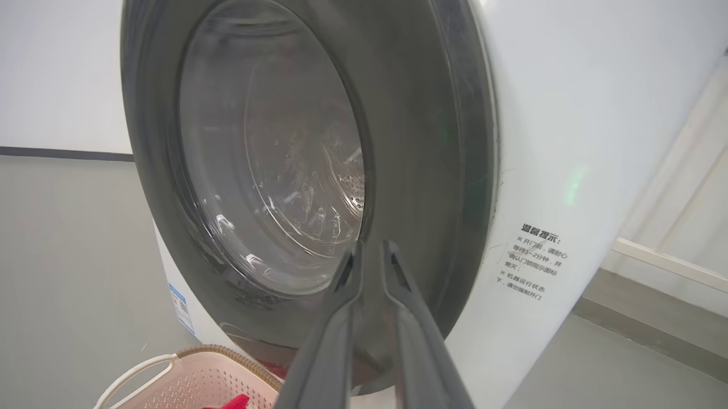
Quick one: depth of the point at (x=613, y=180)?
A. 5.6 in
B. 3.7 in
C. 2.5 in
A. 5.6 in
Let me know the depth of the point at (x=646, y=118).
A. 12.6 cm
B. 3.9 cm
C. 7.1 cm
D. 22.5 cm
A. 12.6 cm
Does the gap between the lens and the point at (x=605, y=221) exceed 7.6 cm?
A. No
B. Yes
B. Yes
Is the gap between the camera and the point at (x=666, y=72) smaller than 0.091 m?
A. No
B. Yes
A. No
